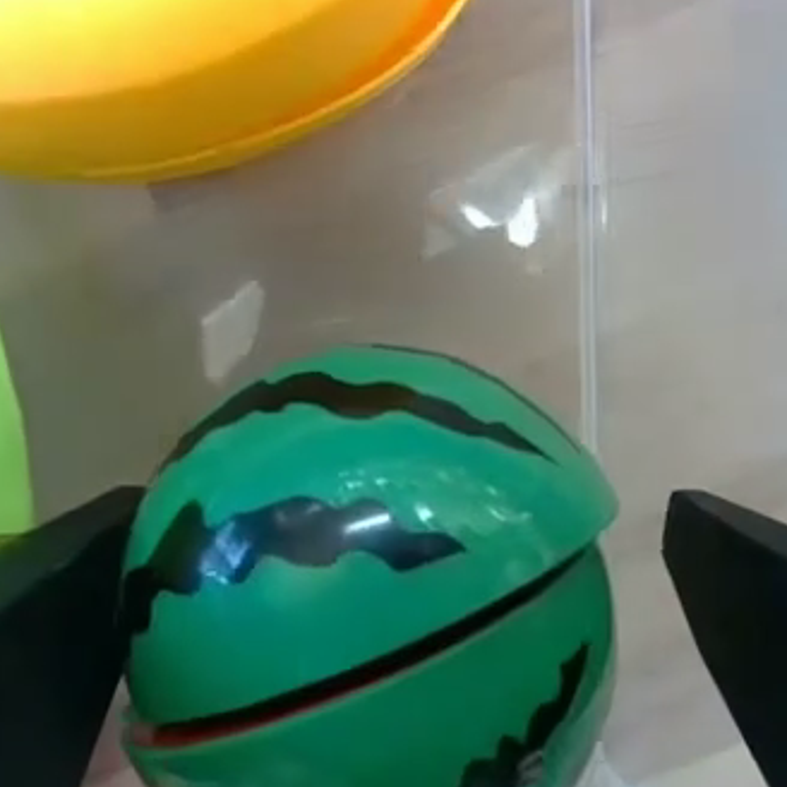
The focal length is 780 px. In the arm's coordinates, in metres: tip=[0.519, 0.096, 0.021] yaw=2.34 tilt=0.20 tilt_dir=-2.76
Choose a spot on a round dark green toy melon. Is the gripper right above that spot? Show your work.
Round dark green toy melon: pixel (368, 591)
Where the gripper would land: (428, 529)
Offset right in the image: about -0.012 m
Offset up in the image: about 0.006 m, ignoring height (the point only appears below the landing spot because of the viewpoint)
Image right, in the arm's axes = (cos(yaw), sin(yaw)) = (cos(2.34), sin(2.34)) = (-0.696, 0.718)
Image up, in the arm's axes = (-sin(yaw), cos(yaw)) = (-0.718, -0.696)
Move = offset right * image right + offset up * image up = -0.012 * (-0.696, 0.718) + 0.006 * (-0.718, -0.696) = (0.004, -0.013) m
New position = tip + move = (0.519, 0.096) + (0.004, -0.013) = (0.523, 0.083) m
Length of the move = sqrt(0.004^2 + (-0.013)^2) = 0.014 m
Lined up (within 0.02 m)? 0.014 < 0.02, so yes
